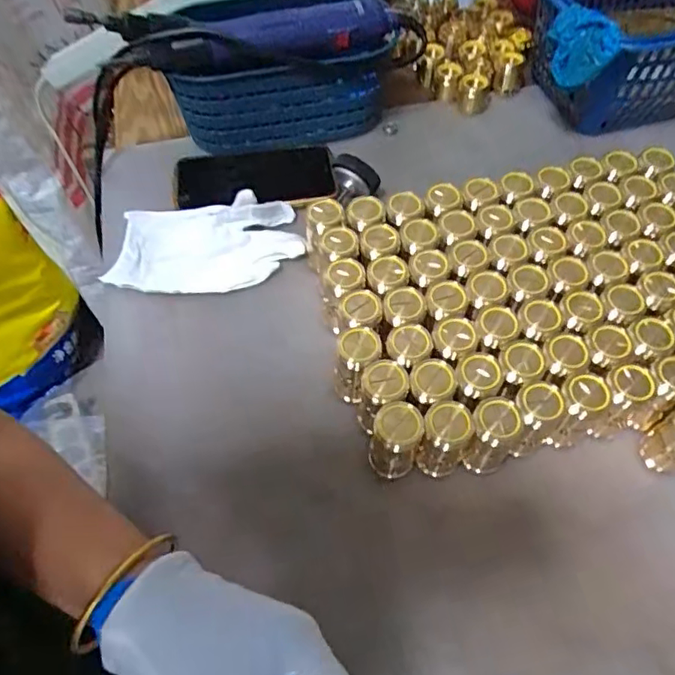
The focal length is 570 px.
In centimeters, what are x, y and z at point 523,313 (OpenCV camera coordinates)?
(13.4, -1.7, 41.1)

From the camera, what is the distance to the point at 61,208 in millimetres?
752

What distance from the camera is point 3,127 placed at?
0.67 meters

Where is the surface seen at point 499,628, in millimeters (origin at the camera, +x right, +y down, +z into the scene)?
(99, 179, 352)

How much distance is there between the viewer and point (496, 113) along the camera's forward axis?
61.6 centimetres

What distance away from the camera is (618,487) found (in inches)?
15.89

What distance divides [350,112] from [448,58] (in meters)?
0.16

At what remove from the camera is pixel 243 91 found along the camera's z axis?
52.3cm

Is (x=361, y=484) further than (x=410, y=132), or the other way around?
(x=410, y=132)

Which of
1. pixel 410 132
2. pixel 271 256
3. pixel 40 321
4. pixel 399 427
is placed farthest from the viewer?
pixel 40 321

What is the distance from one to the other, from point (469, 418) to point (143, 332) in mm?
275

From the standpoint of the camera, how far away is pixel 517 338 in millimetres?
399

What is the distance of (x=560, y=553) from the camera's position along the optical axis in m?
0.38

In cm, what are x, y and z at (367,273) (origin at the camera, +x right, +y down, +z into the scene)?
(2.3, -4.8, 43.0)

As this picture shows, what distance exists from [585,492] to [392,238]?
0.23 m

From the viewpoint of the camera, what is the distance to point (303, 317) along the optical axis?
0.47 meters

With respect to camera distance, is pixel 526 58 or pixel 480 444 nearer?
pixel 480 444

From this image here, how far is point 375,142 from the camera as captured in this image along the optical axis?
60.5 centimetres

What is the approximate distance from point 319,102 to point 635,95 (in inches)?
11.94

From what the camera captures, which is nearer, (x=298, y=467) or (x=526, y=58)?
(x=298, y=467)

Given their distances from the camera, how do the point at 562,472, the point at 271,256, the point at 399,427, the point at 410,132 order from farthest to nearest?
the point at 410,132, the point at 271,256, the point at 562,472, the point at 399,427

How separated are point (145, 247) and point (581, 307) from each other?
14.35 inches

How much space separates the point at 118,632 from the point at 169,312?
0.29 meters
